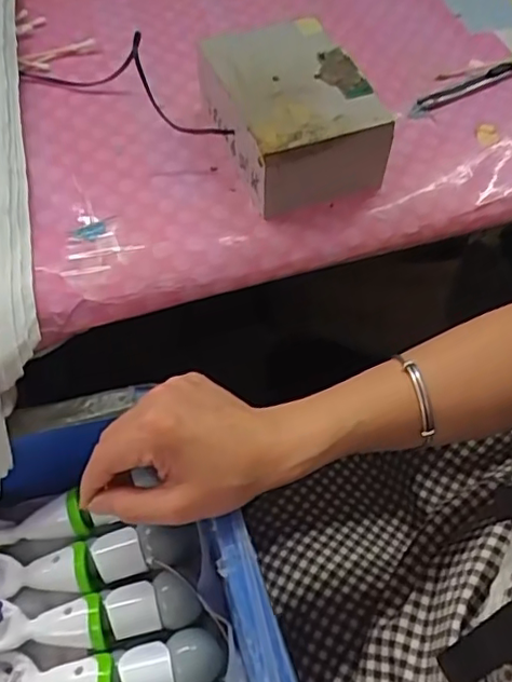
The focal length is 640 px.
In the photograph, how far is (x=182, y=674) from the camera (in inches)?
15.29

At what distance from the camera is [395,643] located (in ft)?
1.370

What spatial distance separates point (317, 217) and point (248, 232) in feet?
0.154

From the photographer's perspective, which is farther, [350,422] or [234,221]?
[234,221]

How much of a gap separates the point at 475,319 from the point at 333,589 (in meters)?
0.236

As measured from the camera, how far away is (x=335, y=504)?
0.557 m

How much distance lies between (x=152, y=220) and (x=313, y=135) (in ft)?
0.382

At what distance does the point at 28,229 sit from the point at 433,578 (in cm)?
35.7

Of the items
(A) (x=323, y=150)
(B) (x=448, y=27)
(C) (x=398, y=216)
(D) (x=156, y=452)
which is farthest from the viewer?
(B) (x=448, y=27)

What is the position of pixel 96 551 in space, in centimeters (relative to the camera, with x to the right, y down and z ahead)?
(-10.4, 13.8, 42.0)

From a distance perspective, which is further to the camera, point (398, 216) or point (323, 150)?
point (398, 216)

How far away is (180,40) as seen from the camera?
54.5 centimetres

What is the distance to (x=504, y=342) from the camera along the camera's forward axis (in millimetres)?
393

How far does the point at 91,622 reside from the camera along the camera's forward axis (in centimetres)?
39.9

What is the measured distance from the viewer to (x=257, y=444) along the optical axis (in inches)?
14.45

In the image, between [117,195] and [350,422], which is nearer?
[350,422]

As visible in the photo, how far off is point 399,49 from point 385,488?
15.02 inches

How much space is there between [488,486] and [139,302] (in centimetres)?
30.4

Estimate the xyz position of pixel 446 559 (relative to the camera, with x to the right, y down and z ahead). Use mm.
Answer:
(133, 152, 439)

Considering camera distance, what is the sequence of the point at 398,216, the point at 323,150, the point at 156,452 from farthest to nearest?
the point at 398,216
the point at 323,150
the point at 156,452

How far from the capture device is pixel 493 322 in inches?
16.23

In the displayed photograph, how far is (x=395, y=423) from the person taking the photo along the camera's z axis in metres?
0.386

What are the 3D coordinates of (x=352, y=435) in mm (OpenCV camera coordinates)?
(58, 56, 377)
